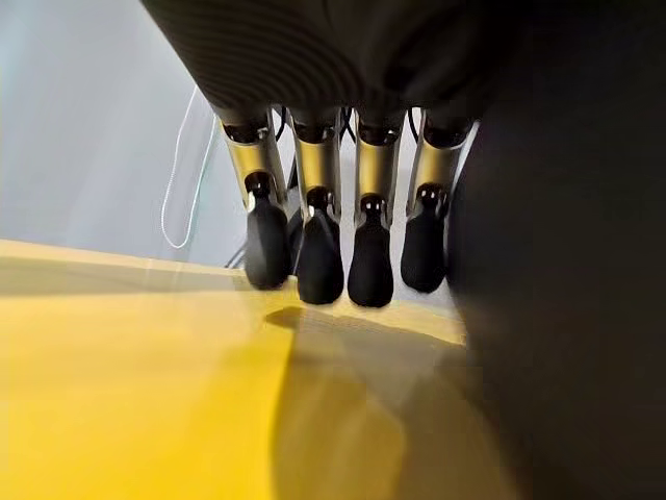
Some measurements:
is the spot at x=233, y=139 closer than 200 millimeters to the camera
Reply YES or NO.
YES
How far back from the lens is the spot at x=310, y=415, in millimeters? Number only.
82
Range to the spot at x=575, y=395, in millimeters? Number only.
71
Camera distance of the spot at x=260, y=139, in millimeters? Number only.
109
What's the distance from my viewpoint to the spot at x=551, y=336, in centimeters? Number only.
7.4
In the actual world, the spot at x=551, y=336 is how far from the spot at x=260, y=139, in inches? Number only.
4.0
